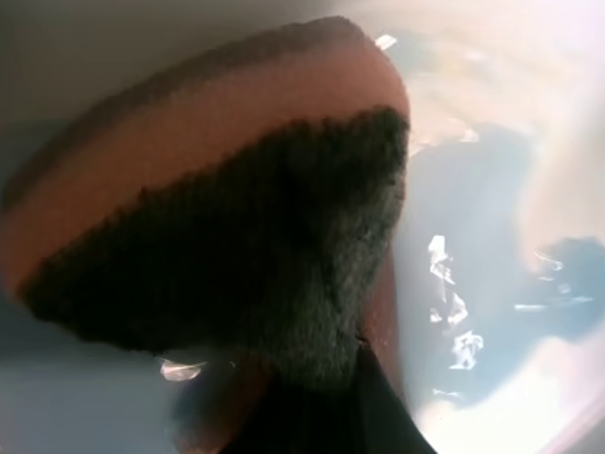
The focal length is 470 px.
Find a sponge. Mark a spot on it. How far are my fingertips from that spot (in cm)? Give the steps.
Where the fingertips would meet: pixel (324, 361), depth ≈ 9.5 cm
Sponge: pixel (199, 216), depth ≈ 7.1 cm
Forward = object depth - fingertip depth = 7.1 - 9.5 = -2.4 cm
Right of the fingertips ≈ -1.9 cm
Down from the fingertips ≈ -3.1 cm
Total distance = sqrt(forward^2 + right^2 + down^2) = sqrt((-2.4)^2 + (-1.9)^2 + (-3.1)^2) = 4.4 cm
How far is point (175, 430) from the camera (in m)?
0.094
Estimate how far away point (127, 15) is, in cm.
6.7
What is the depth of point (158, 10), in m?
0.068
